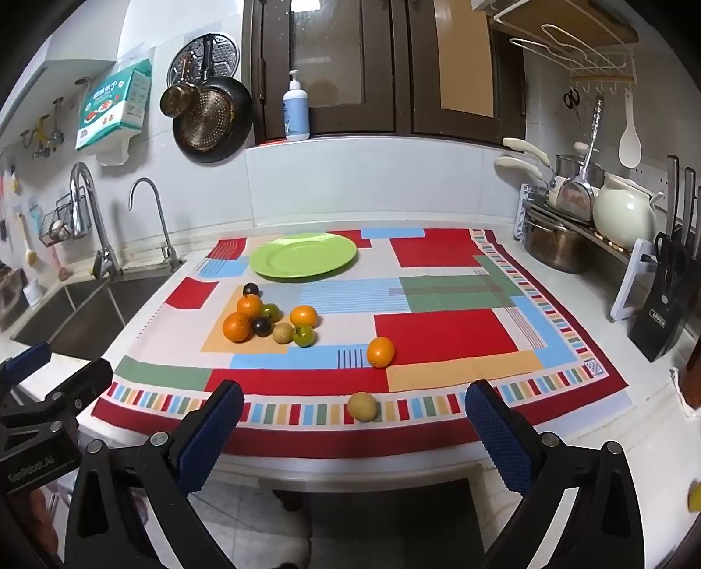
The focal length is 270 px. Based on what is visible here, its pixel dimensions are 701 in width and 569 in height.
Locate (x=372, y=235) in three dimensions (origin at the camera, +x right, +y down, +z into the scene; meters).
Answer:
(0.042, -0.159, 0.634)

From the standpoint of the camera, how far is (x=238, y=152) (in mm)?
535

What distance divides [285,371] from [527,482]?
276 mm

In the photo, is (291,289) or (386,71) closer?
(291,289)

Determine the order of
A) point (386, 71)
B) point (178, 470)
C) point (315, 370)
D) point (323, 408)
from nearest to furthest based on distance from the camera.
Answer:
1. point (178, 470)
2. point (323, 408)
3. point (315, 370)
4. point (386, 71)

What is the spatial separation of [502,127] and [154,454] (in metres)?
0.87

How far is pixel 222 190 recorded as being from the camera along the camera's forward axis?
58.5cm

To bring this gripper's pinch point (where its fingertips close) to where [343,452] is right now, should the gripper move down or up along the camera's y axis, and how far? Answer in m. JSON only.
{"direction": "down", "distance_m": 0.096}

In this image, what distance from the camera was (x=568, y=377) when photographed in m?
0.25

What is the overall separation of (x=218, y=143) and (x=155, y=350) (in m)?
0.47

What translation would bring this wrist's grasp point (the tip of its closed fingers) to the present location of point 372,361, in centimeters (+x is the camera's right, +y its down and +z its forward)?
(1.8, 2.9, 16.1)

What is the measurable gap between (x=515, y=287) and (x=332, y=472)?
434 mm

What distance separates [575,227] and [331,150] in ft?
1.88

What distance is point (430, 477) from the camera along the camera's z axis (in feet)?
0.62

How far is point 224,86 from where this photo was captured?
0.41 metres

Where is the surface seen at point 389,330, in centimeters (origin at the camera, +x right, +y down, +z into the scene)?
(4.6, 3.9, 35.3)

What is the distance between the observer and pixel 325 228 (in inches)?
25.30

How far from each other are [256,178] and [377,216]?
0.31 m

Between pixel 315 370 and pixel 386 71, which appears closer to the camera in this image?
pixel 315 370

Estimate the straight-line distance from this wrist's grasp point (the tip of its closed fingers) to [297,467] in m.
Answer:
0.14

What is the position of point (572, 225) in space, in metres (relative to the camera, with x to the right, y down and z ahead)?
(0.468, -0.164, 0.423)

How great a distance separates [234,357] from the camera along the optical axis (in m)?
0.31

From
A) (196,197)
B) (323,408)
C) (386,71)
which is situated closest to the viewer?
(323,408)

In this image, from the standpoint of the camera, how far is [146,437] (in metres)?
0.20

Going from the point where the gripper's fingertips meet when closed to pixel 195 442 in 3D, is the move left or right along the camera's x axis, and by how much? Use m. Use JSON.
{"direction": "left", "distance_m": 0.049}

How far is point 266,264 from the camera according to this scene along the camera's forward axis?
512 mm

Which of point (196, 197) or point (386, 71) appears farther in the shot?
point (196, 197)
